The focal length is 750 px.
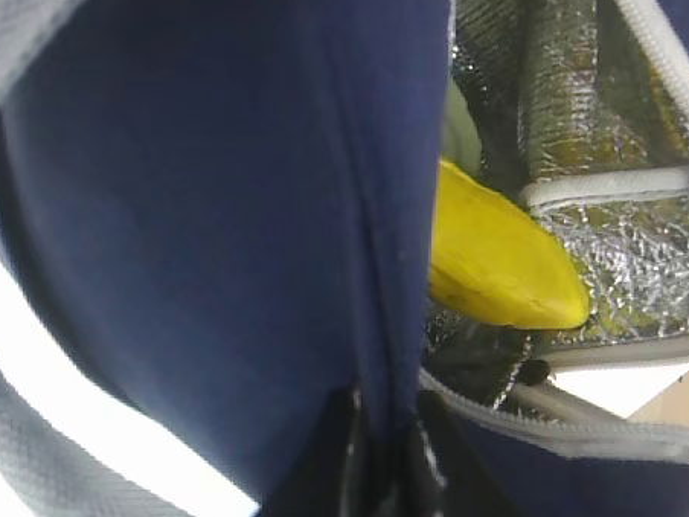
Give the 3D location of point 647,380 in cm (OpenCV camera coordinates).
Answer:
(14.7, 5.9, 36.2)

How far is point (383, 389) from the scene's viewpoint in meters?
0.114

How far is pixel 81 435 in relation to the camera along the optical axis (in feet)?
0.898

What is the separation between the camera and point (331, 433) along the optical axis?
0.100m

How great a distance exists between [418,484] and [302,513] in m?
0.017

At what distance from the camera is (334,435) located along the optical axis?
9.9cm

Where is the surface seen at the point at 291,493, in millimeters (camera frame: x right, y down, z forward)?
(-6, 27, 86)

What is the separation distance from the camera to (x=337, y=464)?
0.301ft

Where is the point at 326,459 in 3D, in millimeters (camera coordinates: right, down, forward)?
(-2, 25, 93)

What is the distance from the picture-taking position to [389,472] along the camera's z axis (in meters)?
0.100

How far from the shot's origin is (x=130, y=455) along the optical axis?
0.281 meters

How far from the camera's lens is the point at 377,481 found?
3.91 inches

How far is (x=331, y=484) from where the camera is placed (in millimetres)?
88
